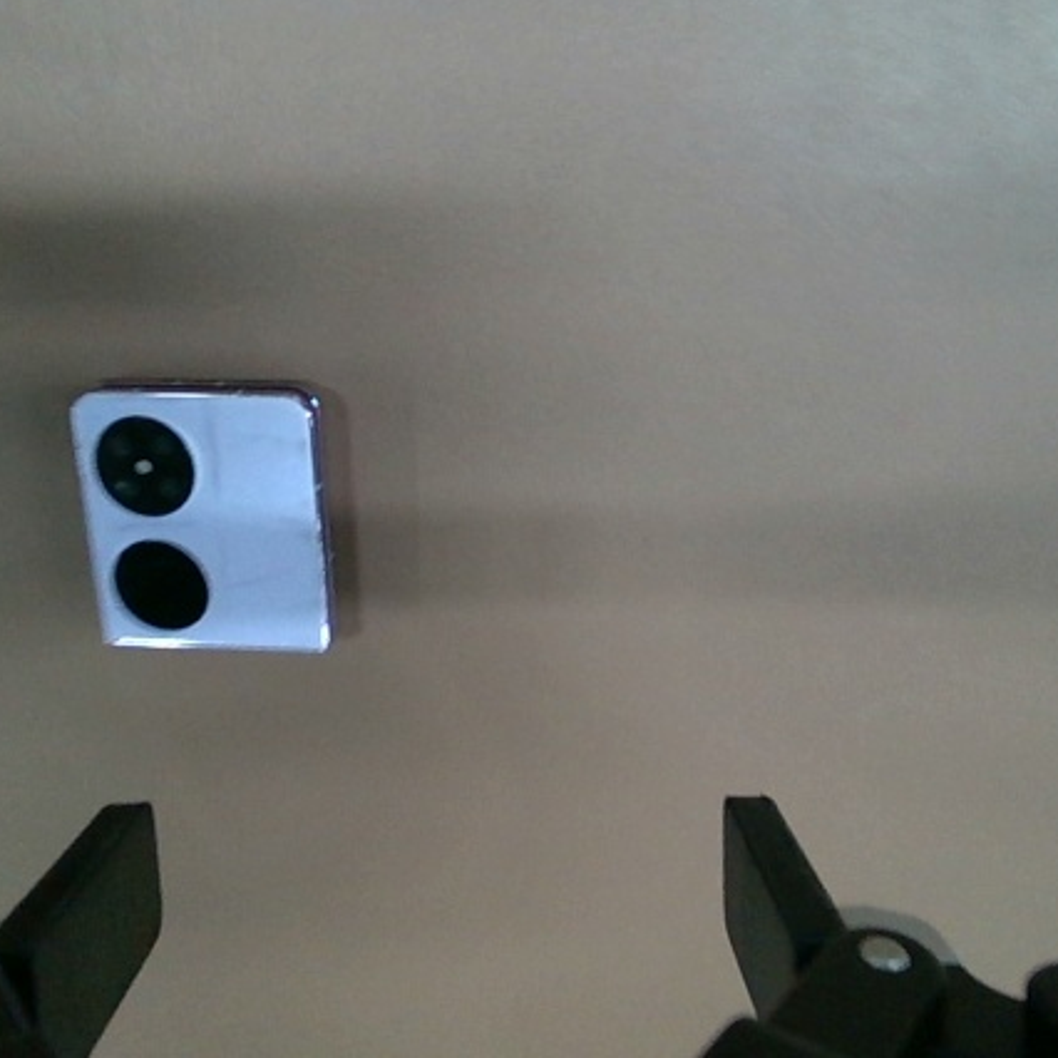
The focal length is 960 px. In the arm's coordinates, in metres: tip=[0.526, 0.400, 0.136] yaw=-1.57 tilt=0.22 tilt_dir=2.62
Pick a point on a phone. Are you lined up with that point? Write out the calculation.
Phone: at (197, 473)
Spot straight below the gripper: (516, 520)
Error right in the image ≈ -0.092 m
Error up in the image ≈ 0.020 m
Image right, in the arm's axes = (cos(yaw), sin(yaw)) = (cos(-1.57), sin(-1.57)) = (0.001, -1.000)
Image up, in the arm's axes = (-sin(yaw), cos(yaw)) = (1.000, 0.001)
Move = error right * image right + error up * image up = -0.092 * (0.001, -1.000) + 0.020 * (1.000, 0.001) = (0.020, 0.092) m
Target = tip + move = (0.526, 0.400) + (0.020, 0.092) = (0.546, 0.492) m
Length of the move = sqrt(0.020^2 + 0.092^2) = 0.094 m
Lined up (within 0.02 m)? 0.094 >= 0.02, so no
